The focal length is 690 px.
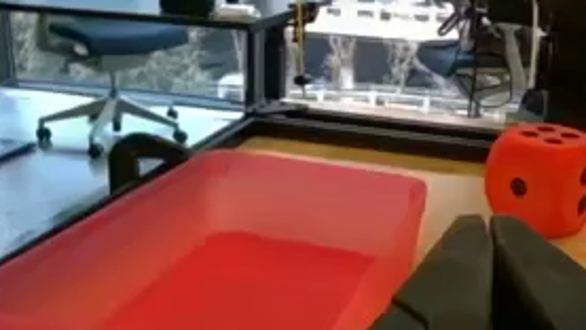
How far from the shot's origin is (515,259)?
85 millimetres

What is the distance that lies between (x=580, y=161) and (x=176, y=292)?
306 millimetres

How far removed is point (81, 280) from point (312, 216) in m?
0.171

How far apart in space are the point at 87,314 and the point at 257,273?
0.113 meters

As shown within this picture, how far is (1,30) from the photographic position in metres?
3.020

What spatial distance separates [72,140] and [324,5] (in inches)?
39.50

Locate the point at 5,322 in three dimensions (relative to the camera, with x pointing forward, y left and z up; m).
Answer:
(0.345, 0.129, -0.072)

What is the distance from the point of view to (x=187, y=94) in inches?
107.26

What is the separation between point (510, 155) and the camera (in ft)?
1.707

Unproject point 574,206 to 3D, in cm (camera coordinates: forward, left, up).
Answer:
(51.0, -21.9, -3.3)

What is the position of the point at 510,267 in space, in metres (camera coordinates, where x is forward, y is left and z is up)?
(0.084, -0.027, -0.013)

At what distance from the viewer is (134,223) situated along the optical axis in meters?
0.466

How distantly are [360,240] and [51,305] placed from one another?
210 millimetres

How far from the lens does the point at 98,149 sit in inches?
96.14

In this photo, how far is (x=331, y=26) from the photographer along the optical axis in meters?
2.367

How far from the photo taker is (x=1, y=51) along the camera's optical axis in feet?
10.017

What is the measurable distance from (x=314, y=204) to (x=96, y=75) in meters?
2.549

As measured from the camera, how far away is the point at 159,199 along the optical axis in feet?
1.622
